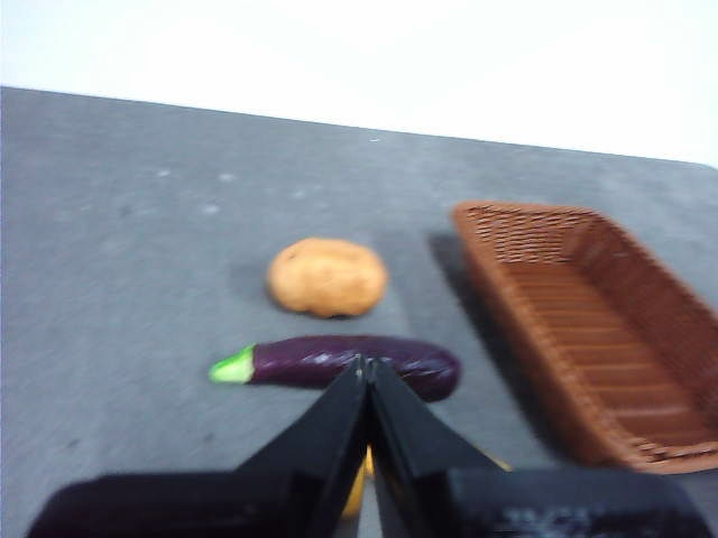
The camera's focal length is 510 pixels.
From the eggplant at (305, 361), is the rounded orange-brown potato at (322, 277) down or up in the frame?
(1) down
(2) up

(2) up

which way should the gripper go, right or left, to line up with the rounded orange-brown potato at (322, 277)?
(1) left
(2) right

(1) left

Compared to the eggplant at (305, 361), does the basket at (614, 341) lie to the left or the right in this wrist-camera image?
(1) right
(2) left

(1) right

